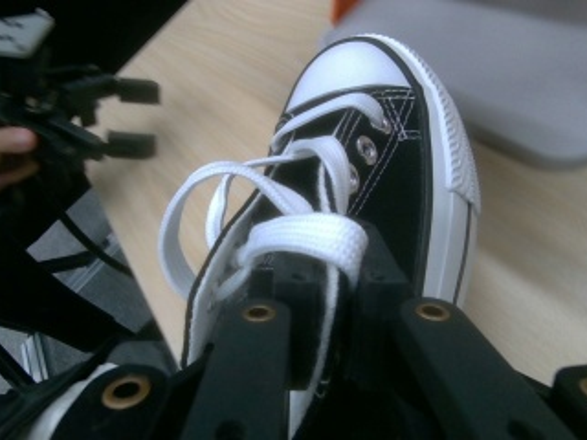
Operator: I wonder if the spot at pixel (521,294) is further away from the camera than the spot at pixel (171,120).
Robot: no
Operator: what depth is the spot at pixel (24,167) at
I need it in centimeters.
Robot: Approximately 34.5 centimetres.
Operator: How far off is the spot at pixel (177,123) from whoever took this picture? I need it in centimeters.
Robot: Roughly 41.8 centimetres from the viewpoint.
Operator: Which of the spot at pixel (37,156) and the spot at pixel (237,26) is at the greater distance from the camera?
Robot: The spot at pixel (237,26) is further.
Operator: The spot at pixel (521,294) and the spot at pixel (24,167): distance? I need it in centimeters.
Robot: roughly 38.9 centimetres
Operator: How far apart are the spot at pixel (538,220) and the spot at pixel (171,120) in real space, point to point? I need it in centimeters.
Robot: Somewhere around 35.5 centimetres.
